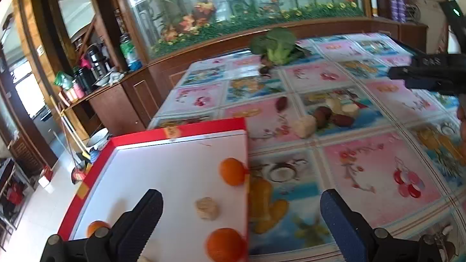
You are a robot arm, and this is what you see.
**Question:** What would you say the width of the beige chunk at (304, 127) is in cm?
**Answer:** Maybe 3.3 cm.

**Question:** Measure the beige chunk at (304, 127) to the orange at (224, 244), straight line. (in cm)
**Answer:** Best guess: 17.6 cm.

